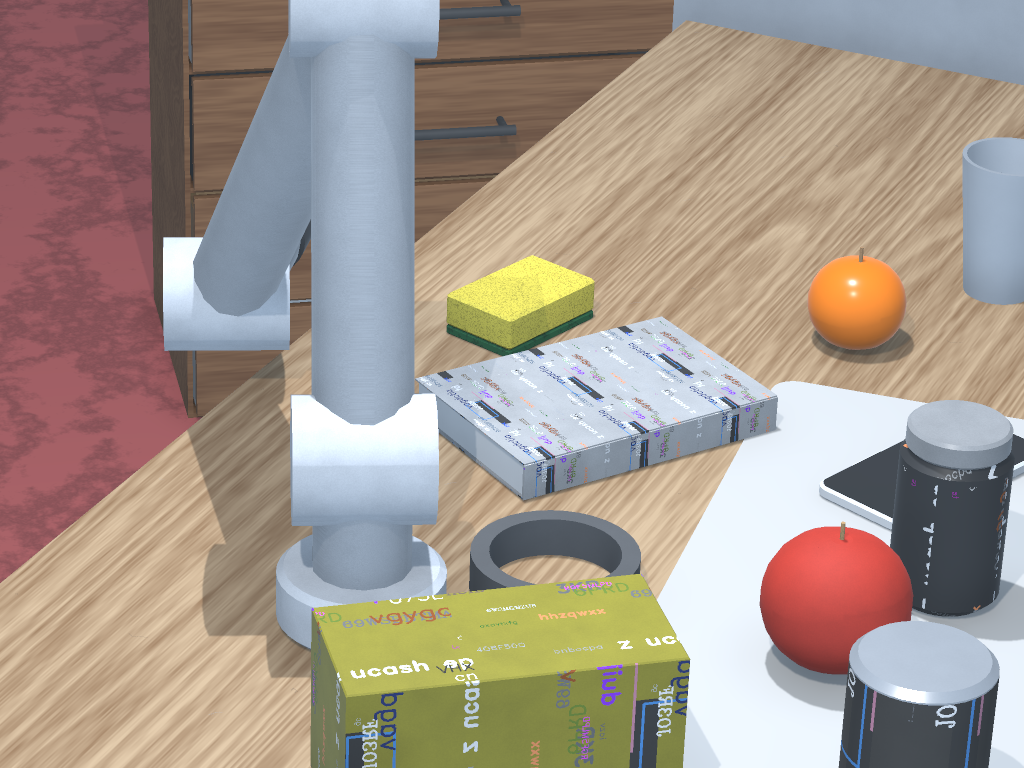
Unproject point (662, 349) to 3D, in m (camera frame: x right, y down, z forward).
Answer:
(0.097, -0.022, 2.070)

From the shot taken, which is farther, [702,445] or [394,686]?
[702,445]

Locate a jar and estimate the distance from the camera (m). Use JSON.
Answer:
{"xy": [953, 505], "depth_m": 1.794}

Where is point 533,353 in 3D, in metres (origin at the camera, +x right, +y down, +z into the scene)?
(0.014, -0.020, 2.059)

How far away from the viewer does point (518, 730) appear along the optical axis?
5.235 feet

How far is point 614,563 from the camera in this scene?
73.18 inches

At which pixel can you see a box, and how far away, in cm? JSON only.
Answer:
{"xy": [500, 680], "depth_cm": 157.9}

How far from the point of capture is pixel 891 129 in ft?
8.132

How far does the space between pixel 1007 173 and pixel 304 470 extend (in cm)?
69.3

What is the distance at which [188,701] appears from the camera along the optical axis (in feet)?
5.677

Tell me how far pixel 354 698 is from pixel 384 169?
1.022 feet

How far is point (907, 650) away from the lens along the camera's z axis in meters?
1.590

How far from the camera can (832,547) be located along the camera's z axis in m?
1.746

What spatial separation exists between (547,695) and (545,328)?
1.865 ft

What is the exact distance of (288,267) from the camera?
201.1cm

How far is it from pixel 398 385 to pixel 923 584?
32.5cm

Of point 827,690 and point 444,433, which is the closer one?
point 827,690

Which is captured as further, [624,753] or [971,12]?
[971,12]

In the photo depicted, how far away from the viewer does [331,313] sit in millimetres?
1733
